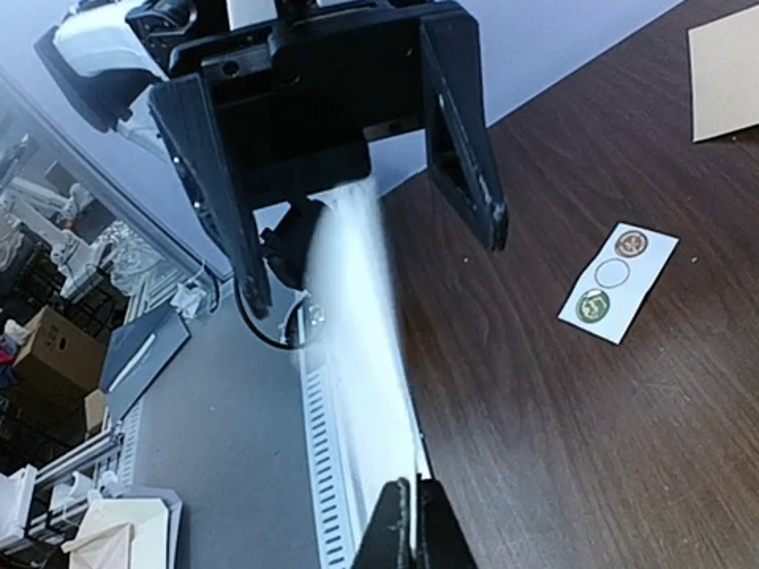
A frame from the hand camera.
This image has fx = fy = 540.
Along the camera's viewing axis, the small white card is 44.9 centimeters out.
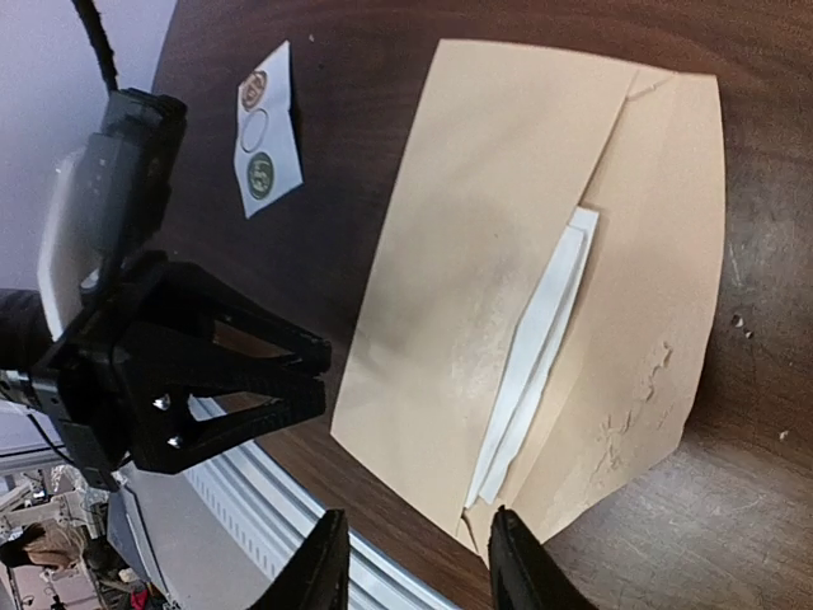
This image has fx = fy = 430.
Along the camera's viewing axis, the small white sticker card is 26.5 centimeters out.
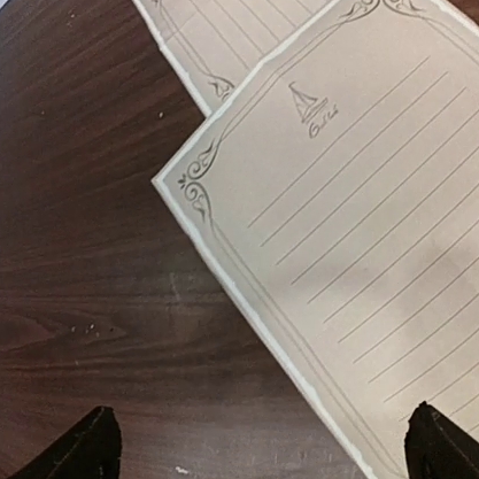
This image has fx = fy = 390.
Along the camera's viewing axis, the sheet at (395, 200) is 16.9 centimeters out.
